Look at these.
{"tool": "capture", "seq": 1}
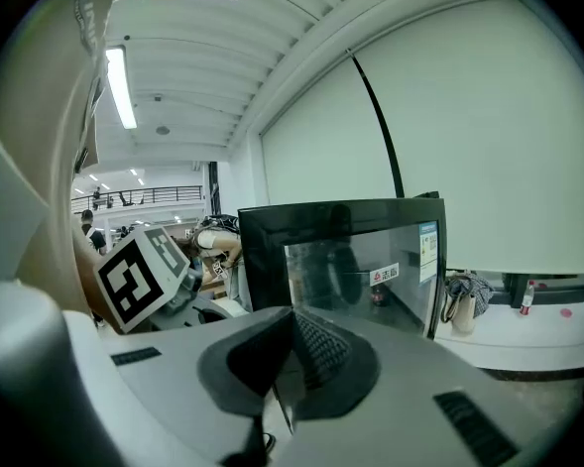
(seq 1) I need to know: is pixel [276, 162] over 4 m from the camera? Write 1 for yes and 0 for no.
0
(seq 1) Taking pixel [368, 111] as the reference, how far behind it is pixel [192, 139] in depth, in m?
Around 1.4 m deeper.
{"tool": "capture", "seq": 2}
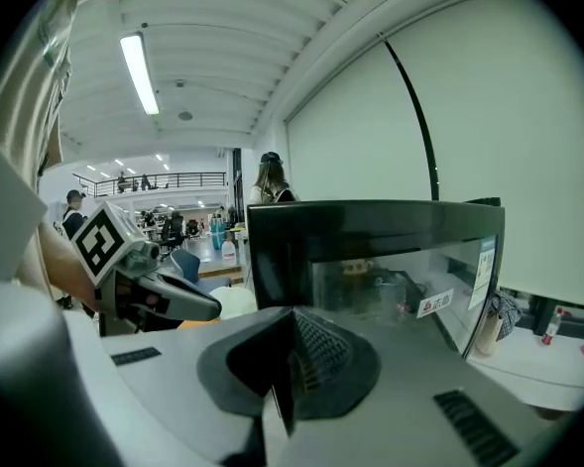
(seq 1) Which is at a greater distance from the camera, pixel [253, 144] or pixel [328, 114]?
Pixel [253, 144].
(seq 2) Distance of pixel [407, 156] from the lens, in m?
The depth is 0.8 m.
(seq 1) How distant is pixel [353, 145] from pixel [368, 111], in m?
I'd say 0.3 m.
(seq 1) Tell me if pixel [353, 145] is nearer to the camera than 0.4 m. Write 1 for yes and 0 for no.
0
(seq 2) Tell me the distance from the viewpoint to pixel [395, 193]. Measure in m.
0.9 m.
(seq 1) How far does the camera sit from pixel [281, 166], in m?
It's 1.9 m away.
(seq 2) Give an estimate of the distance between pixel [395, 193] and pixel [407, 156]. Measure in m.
Roughly 0.3 m in a straight line.
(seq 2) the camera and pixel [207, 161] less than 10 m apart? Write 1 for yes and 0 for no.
1
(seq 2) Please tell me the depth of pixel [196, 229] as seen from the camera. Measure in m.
The camera is 5.2 m from pixel [196, 229].
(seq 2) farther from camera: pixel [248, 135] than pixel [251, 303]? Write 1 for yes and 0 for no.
1
